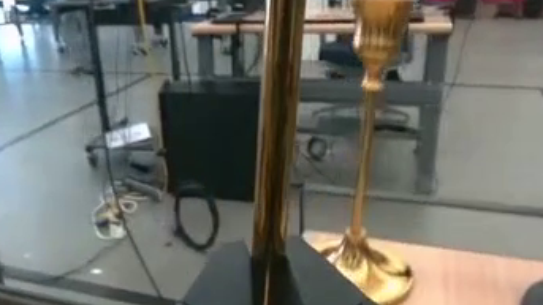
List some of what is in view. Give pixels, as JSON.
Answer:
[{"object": "gold candlestick", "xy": [269, 75]}]

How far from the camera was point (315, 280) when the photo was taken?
0.274 ft

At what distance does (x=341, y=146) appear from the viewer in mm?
3241

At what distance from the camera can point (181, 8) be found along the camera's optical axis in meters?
2.73

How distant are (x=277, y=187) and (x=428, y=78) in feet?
8.97

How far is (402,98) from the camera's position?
8.642 feet

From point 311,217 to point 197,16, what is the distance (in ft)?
4.55

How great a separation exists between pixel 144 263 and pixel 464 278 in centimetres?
191.2

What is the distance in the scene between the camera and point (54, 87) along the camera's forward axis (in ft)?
15.38

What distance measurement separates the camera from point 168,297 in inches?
73.38

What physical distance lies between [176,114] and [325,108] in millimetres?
1190

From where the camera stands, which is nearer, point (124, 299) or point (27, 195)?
point (124, 299)

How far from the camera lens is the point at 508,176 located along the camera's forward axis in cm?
281.9

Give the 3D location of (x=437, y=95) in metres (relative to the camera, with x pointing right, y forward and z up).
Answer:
(0.792, 2.614, 0.273)

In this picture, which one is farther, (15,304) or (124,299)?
(124,299)

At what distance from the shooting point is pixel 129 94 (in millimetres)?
3996

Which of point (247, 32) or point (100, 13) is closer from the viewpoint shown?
point (247, 32)

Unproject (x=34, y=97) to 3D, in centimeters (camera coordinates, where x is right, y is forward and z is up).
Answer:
(-214.9, 443.9, 50.7)
